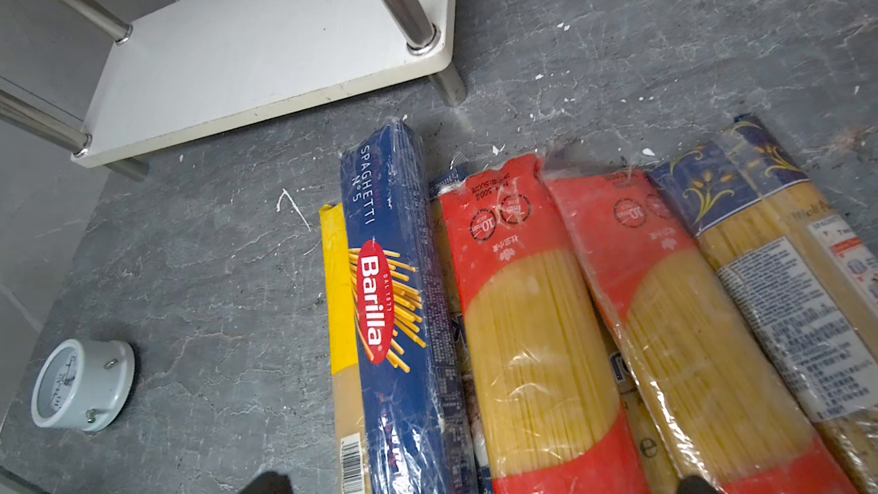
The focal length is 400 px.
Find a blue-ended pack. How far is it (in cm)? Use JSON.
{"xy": [421, 462], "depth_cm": 22.8}
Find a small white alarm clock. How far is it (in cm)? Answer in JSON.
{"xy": [83, 384], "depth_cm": 38.3}
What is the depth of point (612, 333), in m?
0.232
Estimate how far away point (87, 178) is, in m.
0.611
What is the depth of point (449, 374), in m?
0.250
